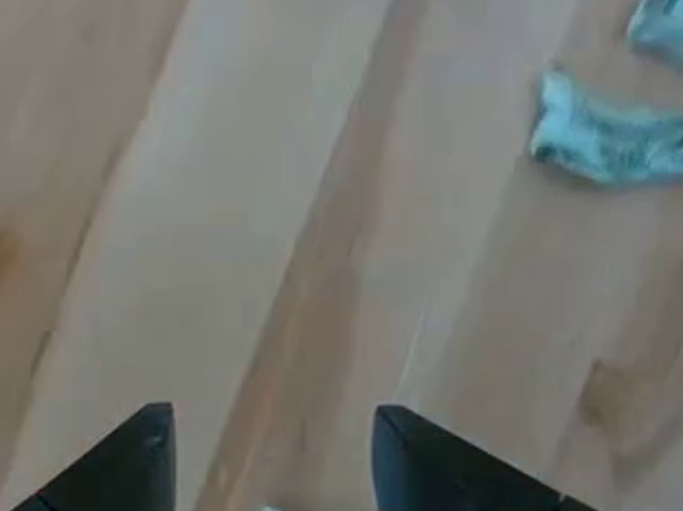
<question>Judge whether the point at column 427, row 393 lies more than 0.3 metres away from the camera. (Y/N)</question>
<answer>N</answer>
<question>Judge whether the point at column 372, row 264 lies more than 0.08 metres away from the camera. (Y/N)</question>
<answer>Y</answer>
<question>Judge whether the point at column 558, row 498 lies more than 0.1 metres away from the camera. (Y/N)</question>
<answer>N</answer>
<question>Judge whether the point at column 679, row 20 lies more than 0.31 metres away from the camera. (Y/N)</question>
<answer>N</answer>
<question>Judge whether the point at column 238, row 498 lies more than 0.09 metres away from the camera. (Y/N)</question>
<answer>Y</answer>
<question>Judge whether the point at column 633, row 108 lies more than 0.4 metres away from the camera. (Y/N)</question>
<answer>N</answer>
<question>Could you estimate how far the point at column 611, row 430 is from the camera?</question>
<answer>0.213 metres</answer>
